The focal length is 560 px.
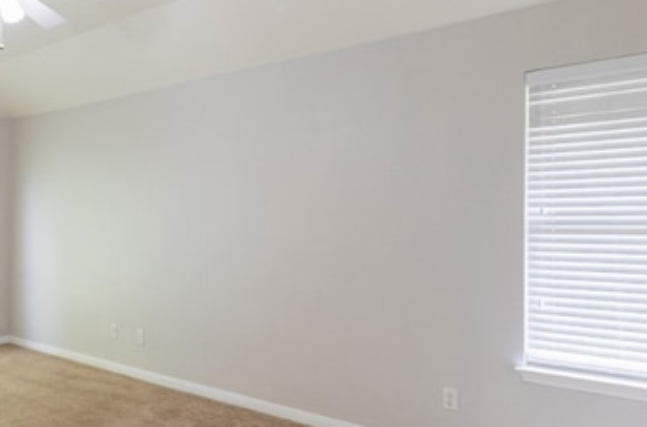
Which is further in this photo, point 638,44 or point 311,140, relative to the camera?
point 311,140

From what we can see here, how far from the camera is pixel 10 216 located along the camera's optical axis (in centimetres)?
553

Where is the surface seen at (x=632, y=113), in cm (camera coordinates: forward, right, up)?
(295, 140, 47)

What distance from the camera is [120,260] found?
15.4 feet

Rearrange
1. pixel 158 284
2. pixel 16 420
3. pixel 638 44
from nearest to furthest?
pixel 638 44
pixel 16 420
pixel 158 284

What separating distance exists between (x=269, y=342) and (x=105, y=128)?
2444 mm

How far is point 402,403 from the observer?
343 cm

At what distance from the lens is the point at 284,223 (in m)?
3.84

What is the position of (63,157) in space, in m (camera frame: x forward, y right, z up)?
(5.09, -2.52, 0.55)

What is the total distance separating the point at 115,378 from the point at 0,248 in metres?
2.18

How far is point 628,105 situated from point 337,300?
1827 millimetres

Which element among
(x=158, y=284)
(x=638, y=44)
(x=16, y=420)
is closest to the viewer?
(x=638, y=44)

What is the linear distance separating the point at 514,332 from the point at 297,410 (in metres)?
1.48

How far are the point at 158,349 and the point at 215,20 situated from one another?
2.61 meters

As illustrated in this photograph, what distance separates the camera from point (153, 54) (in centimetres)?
410

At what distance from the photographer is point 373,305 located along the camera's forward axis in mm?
3521

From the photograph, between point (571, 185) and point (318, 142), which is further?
point (318, 142)

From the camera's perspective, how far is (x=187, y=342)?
4284 millimetres

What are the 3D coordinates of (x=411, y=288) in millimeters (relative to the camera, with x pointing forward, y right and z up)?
(3402, 480, -432)

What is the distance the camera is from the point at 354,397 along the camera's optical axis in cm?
358

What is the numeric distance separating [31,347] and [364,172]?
400 centimetres

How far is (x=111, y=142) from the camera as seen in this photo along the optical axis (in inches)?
187

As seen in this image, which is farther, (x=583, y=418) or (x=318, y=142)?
(x=318, y=142)
